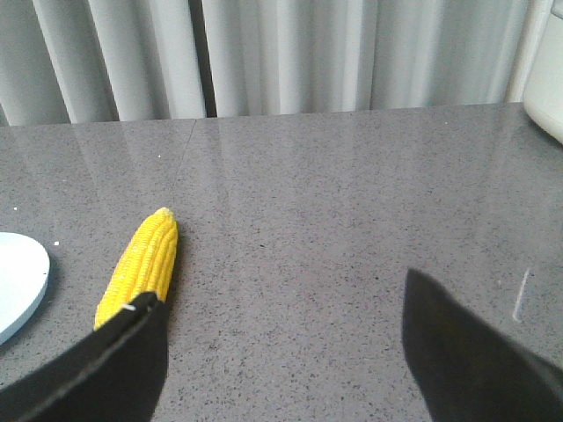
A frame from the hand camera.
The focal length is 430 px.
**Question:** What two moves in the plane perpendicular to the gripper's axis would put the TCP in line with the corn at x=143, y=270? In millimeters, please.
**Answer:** left 123 mm, down 119 mm

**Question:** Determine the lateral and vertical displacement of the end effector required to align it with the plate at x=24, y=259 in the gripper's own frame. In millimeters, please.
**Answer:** left 266 mm, down 143 mm

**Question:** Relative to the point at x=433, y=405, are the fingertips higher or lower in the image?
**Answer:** higher

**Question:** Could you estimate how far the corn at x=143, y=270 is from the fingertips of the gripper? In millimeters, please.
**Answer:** 291 mm

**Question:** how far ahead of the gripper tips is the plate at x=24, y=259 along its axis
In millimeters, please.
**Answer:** 299 mm

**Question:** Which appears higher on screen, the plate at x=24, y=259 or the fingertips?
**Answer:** the plate at x=24, y=259

